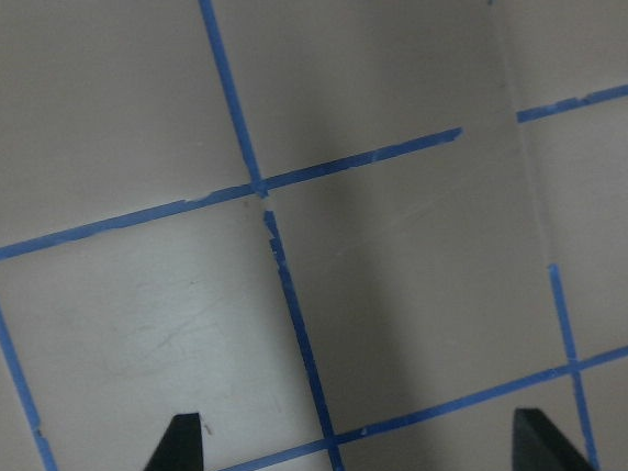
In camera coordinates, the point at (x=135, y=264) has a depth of 43.0 cm.
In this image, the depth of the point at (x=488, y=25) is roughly 44.1 cm.
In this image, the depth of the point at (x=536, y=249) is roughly 46.7 cm.
